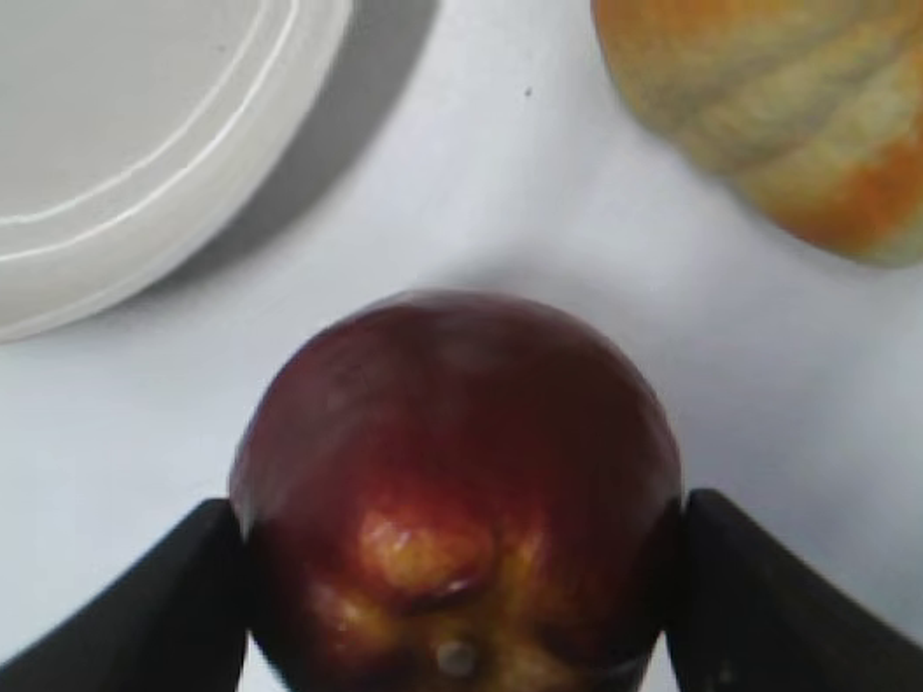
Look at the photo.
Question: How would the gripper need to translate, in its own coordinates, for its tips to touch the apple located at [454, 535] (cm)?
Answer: 0.1 cm left, 1.8 cm up and 1.8 cm back

